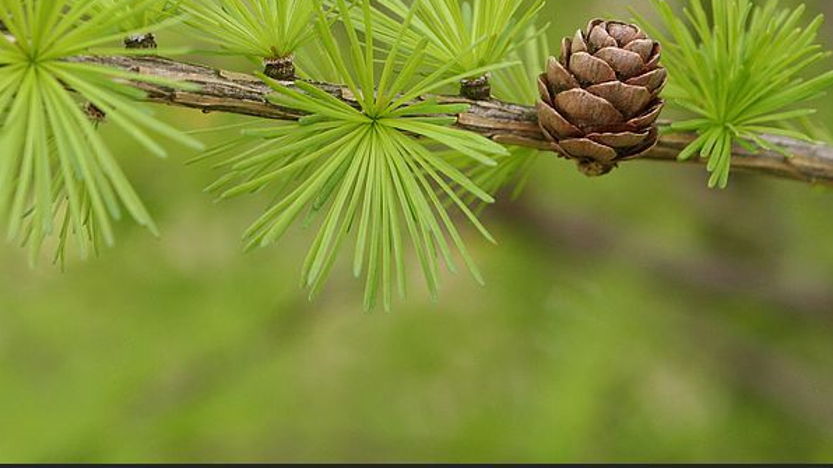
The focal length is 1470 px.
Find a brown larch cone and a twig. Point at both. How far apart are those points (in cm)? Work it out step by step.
Brown larch cone: pixel (603, 95), depth ≈ 23.4 cm
Twig: pixel (480, 120), depth ≈ 24.3 cm
Difference in the image plane ≈ 1.9 cm
Depth difference = 24.3 - 23.4 = 0.9 cm
Straight-line distance = √(difference in the image plane² + depth difference²) = √(1.9² + 0.9²) = 2.1 cm
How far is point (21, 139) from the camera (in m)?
0.216
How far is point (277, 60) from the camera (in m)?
0.240
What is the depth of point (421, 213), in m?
0.230
